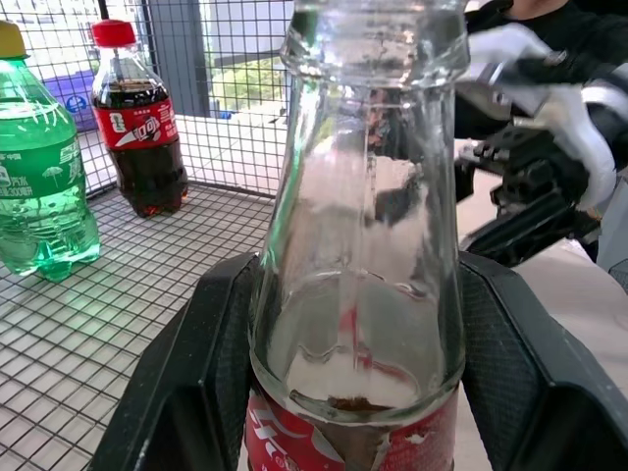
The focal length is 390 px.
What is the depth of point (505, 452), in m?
0.065
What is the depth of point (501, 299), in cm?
7.0
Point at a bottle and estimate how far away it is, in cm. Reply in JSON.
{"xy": [133, 112], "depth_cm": 29.8}
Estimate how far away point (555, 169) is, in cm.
17.7
